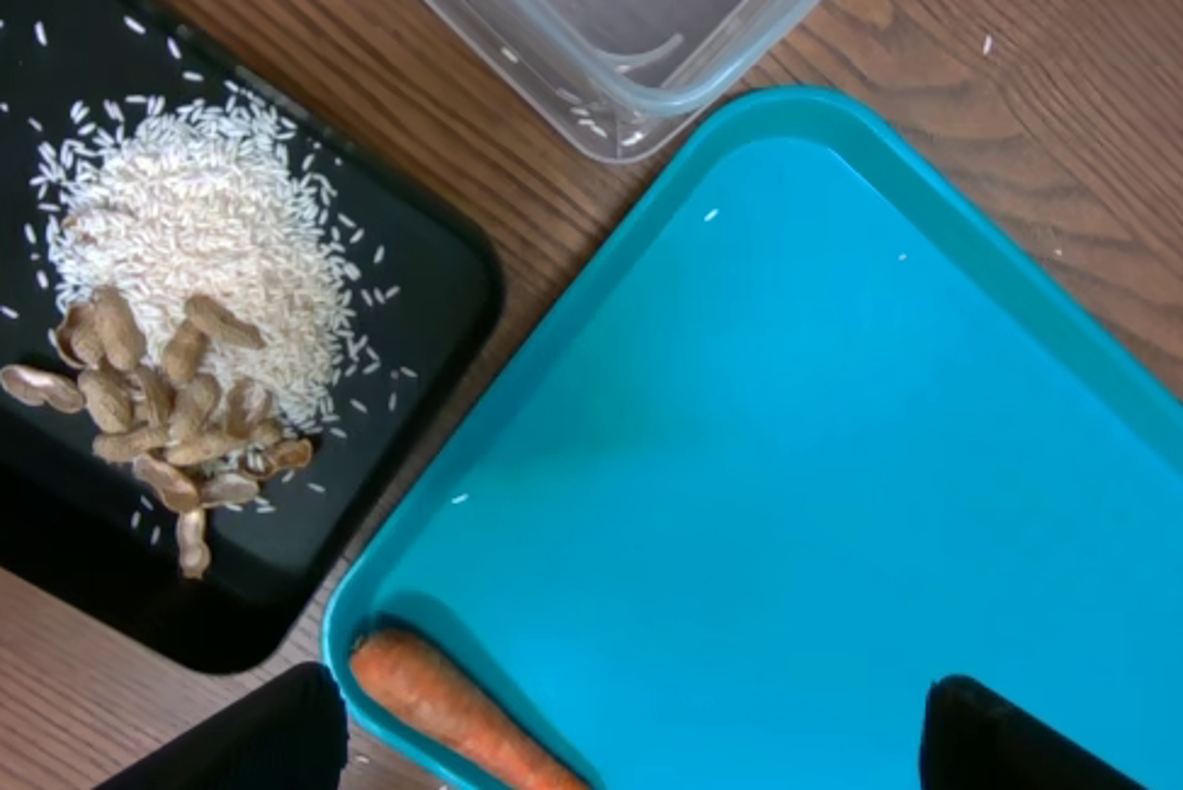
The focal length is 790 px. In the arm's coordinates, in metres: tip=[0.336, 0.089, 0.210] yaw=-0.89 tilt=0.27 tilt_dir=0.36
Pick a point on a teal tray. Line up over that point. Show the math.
Teal tray: pixel (819, 482)
Going straight down, the gripper lands at: (585, 406)
Error right in the picture ~ 0.094 m
Error up in the picture ~ -0.032 m
Picture right, in the arm's axes = (cos(yaw), sin(yaw)) = (cos(-0.89), sin(-0.89)) = (0.629, -0.777)
Picture up, in the arm's axes = (-sin(yaw), cos(yaw)) = (0.777, 0.629)
Move = error right * picture right + error up * picture up = 0.094 * (0.629, -0.777) + (-0.032) * (0.777, 0.629) = (0.034, -0.093) m
Target = tip + move = (0.336, 0.089) + (0.034, -0.093) = (0.370, -0.004) m
Length of the move = sqrt(0.034**2 + (-0.093)**2) = 0.099 m
Lined up to begin with (within 0.02 m)? 0.099 >= 0.02, so no
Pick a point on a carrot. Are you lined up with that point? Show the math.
Carrot: pixel (409, 679)
Going straight down, the gripper lands at: (585, 406)
Error right in the picture ~ -0.067 m
Error up in the picture ~ -0.100 m
Picture right, in the arm's axes = (cos(yaw), sin(yaw)) = (cos(-0.89), sin(-0.89)) = (0.629, -0.777)
Picture up, in the arm's axes = (-sin(yaw), cos(yaw)) = (0.777, 0.629)
Move = error right * picture right + error up * picture up = -0.067 * (0.629, -0.777) + (-0.100) * (0.777, 0.629) = (-0.120, -0.011) m
Target = tip + move = (0.336, 0.089) + (-0.120, -0.011) = (0.216, 0.078) m
Length of the move = sqrt((-0.120)**2 + (-0.011)**2) = 0.121 m
Lined up (within 0.02 m)? 0.121 >= 0.02, so no
